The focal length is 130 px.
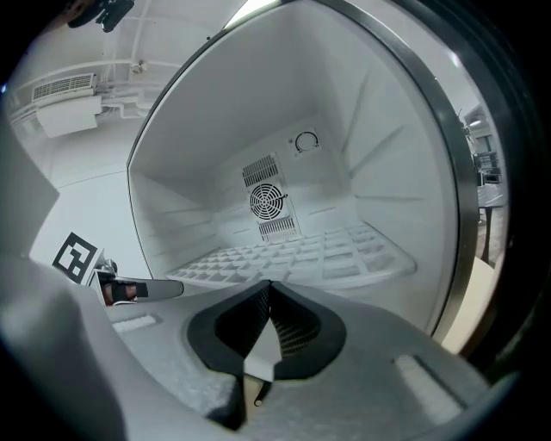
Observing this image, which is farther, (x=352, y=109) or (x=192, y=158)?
(x=192, y=158)

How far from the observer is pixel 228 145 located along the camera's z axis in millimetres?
257

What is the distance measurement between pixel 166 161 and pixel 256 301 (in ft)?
0.963

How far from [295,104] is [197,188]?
0.306 meters

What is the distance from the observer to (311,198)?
25.7 centimetres

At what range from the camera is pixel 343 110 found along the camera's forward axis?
0.366ft

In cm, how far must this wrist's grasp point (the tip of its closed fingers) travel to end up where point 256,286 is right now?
1.7

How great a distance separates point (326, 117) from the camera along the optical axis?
19.9cm

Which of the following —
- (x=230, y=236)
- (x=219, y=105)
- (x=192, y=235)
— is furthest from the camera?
(x=230, y=236)

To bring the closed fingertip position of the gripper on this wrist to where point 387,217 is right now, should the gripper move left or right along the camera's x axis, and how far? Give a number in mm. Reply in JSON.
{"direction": "right", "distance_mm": 116}

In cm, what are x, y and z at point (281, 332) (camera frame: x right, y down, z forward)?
(0.6, 9.4, 8.6)

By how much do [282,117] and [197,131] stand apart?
156 millimetres

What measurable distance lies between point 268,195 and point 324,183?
12.3 cm

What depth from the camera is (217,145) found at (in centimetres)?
24.1

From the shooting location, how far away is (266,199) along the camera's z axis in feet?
0.962

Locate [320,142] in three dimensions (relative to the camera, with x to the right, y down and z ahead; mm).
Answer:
(92, -149, 228)

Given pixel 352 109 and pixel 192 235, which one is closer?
pixel 352 109

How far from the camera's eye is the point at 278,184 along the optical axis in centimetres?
27.8

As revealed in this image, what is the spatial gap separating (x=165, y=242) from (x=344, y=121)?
368 mm

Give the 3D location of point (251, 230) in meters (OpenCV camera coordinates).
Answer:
(-0.056, 0.032, 0.324)

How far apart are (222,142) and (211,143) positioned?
2.3 centimetres

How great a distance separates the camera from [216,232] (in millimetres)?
353

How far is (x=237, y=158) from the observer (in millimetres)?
305

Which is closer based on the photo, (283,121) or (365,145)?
(365,145)

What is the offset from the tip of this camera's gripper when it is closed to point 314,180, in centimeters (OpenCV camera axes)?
(8.8, -12.7, 14.1)

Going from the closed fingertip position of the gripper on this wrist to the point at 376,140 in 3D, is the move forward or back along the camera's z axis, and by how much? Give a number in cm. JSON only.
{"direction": "back", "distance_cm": 2.8}

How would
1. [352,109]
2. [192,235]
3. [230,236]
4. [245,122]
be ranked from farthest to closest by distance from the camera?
[230,236], [192,235], [245,122], [352,109]
